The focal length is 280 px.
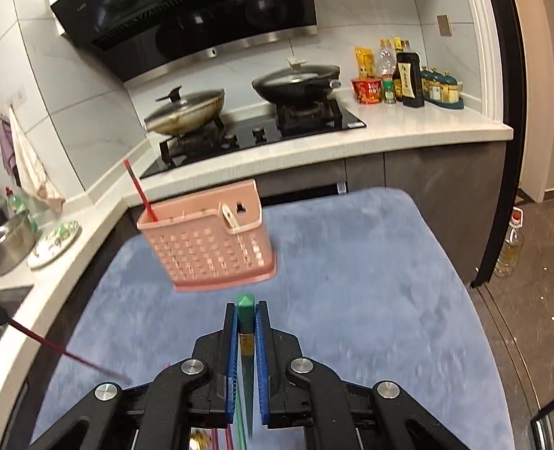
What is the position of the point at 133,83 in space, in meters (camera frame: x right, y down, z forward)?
(-0.631, -0.660, 1.032)

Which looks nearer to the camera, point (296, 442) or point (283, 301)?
point (296, 442)

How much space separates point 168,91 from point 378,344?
1281 mm

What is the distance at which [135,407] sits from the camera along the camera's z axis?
56 millimetres

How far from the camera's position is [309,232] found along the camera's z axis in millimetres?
516

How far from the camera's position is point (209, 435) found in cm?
24.7

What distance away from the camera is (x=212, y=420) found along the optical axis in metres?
0.058

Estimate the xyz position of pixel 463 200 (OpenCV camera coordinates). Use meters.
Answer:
(0.655, -0.096, 0.816)

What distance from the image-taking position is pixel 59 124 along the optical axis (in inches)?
25.50

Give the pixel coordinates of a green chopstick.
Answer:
[245,304]

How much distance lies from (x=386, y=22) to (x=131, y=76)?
117.3 cm

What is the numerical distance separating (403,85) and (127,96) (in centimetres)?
120.3

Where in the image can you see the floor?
[552,301]

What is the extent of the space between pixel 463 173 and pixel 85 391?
111.2cm

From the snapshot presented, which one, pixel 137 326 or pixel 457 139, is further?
pixel 457 139

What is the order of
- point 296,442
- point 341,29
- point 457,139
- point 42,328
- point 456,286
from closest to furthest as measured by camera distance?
point 296,442 → point 456,286 → point 42,328 → point 457,139 → point 341,29

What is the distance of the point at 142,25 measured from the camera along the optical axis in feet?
2.549

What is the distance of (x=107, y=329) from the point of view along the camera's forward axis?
1.345ft

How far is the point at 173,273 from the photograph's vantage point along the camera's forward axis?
1.444 feet
